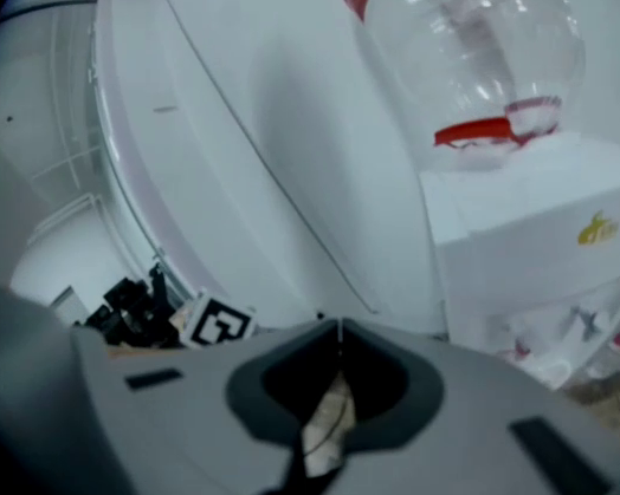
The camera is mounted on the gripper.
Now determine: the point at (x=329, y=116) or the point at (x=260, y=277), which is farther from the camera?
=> the point at (x=260, y=277)
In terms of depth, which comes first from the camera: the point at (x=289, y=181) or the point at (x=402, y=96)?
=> the point at (x=402, y=96)
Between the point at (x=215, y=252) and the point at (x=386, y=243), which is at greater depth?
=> the point at (x=215, y=252)
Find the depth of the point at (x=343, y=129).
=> 329 millimeters
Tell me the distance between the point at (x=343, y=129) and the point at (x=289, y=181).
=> 196 millimeters
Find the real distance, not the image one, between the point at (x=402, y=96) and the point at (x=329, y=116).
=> 158 millimeters
